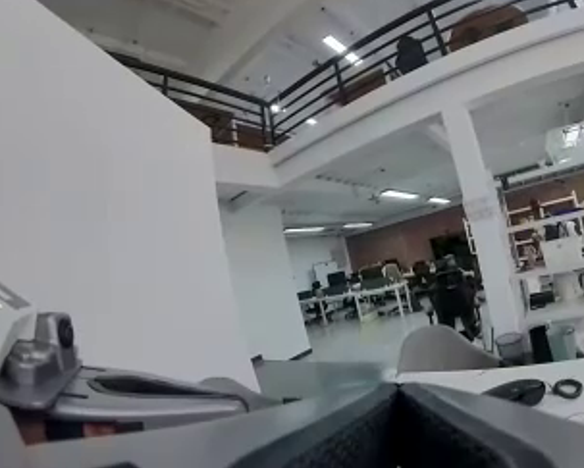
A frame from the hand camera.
(1) Report the depth value at point (x=538, y=60). I need it in feet. Just the number.
Solution: 5.2
(2) Order point (x=380, y=372) and point (x=272, y=158) by distance to the camera: which is closest?
Solution: point (x=380, y=372)
(3) How far does the camera sit from point (x=174, y=155)? I need it in feet. Just the number.
Solution: 4.9
(4) Check if point (x=274, y=116) is closer to camera than point (x=488, y=266). (Y/N)
Solution: N
(5) Tell me the distance from the camera to point (x=394, y=237). I need it in feet. Just the number.
Solution: 21.4
